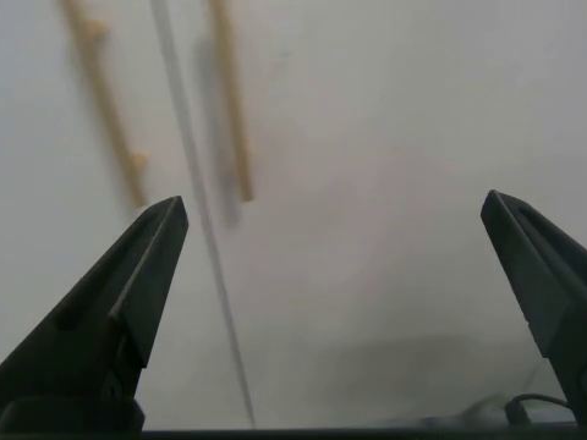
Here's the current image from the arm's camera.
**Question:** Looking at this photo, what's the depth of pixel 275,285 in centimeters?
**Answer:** ~39.5 cm

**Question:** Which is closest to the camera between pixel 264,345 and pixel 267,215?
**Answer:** pixel 267,215

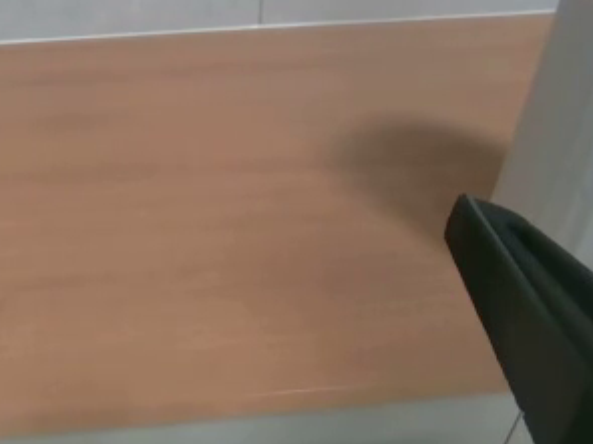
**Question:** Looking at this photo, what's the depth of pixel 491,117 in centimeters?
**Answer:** ~70.0 cm

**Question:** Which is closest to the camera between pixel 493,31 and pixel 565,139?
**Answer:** pixel 565,139

